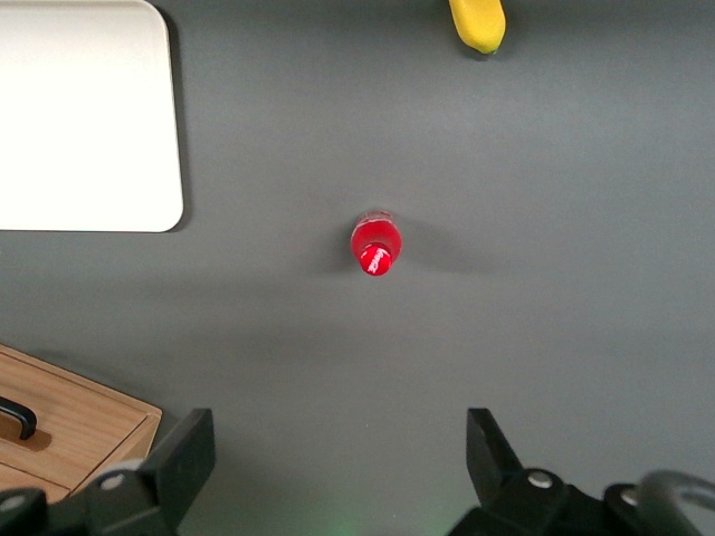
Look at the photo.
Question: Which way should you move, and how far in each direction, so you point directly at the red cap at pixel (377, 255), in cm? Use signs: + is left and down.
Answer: (-2.1, -3.6)

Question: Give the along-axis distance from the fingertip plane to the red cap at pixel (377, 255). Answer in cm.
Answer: 23.1

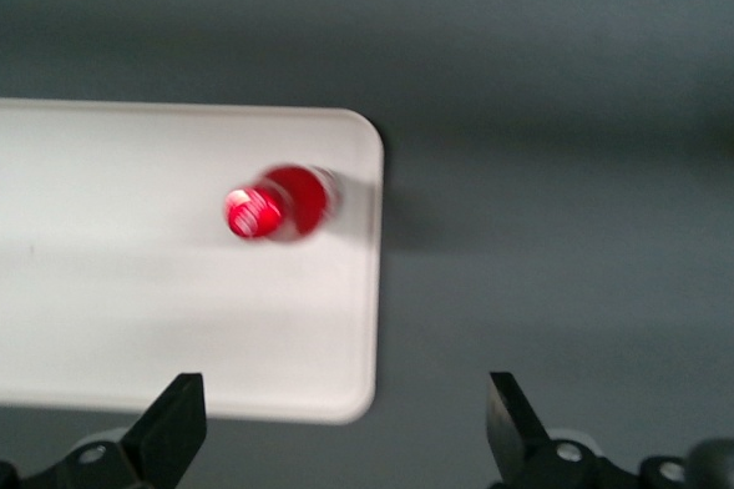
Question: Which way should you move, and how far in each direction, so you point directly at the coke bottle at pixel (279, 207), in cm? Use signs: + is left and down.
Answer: (3.6, -4.7)

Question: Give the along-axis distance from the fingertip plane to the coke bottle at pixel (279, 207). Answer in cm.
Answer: 8.8

